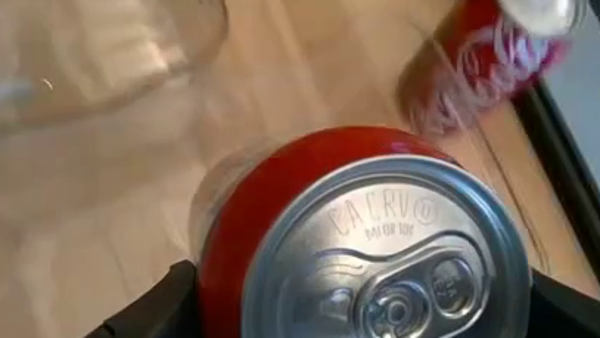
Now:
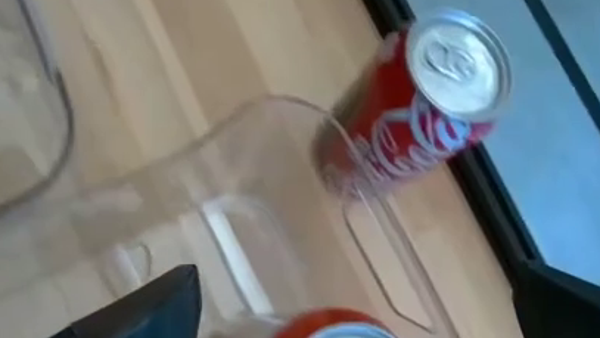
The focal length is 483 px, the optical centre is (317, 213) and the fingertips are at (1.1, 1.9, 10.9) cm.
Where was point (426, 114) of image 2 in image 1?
[509, 33]
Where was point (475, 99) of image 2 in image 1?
[553, 22]
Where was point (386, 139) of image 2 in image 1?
[470, 61]
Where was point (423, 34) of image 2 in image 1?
out of view
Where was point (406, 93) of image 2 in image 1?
[492, 15]
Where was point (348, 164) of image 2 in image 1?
[429, 96]
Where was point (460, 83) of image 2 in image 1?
[540, 6]
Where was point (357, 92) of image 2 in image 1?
[444, 29]
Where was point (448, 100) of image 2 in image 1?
[529, 20]
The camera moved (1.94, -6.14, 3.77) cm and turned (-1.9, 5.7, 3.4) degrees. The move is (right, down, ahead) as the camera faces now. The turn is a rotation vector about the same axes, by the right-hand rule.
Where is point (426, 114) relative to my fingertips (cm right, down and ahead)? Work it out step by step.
Match in image 1: (509, 33)
Lens distortion: small
Without the rotation = (509, 33) rotated by (1.9, -5.7, -3.4) degrees = (446, 11)
Shift in y = 11 - 114 = -103 px
Pixels from centre = 11 - 213 = -202 px
Depth = (focal length · move down - pixels from centre · move ahead) / shift = (483 · (-6.14) - (-202) · 3.77) / (-103) = (-2965.62 - (-761.54)) / (-103) = -2204.08 / (-103) = 21.4 cm
Right of the camera = (x - centre x) · depth / focal length = (426 - 317) · 21.4 / 483 = 4.8 cm
Down from the camera = (y - centre y) · depth / focal length = (114 - 213) · 21.4 / 483 = -4.4 cm
Offset = (right, down, depth) - fingertips = (4.8, -4.4, 21.4) - (1.1, 1.9, 10.9) = (3.7, -6.3, 10.5) cm
Between the fingers? no
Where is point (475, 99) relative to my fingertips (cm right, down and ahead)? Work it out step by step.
Match in image 1: (553, 22)
Lens distortion: small
Without the rotation = (553, 22) rotated by (1.9, -5.7, -3.4) degrees = (487, 0)
Shift in y = 0 - 99 = -99 px
Pixels from centre = 0 - 213 = -213 px
Depth = (focal length · move down - pixels from centre · move ahead) / shift = (483 · (-6.14) - (-213) · 3.77) / (-99) = (-2965.62 - (-803.01)) / (-99) = -2162.61 / (-99) = 21.8 cm
Right of the camera = (x - centre x) · depth / focal length = (475 - 317) · 21.8 / 483 = 7.1 cm
Down from the camera = (y - centre y) · depth / focal length = (99 - 213) · 21.8 / 483 = -5.1 cm
Offset = (right, down, depth) - fingertips = (7.1, -5.1, 21.8) - (1.1, 1.9, 10.9) = (6.0, -7.0, 10.9) cm
Between the fingers? no
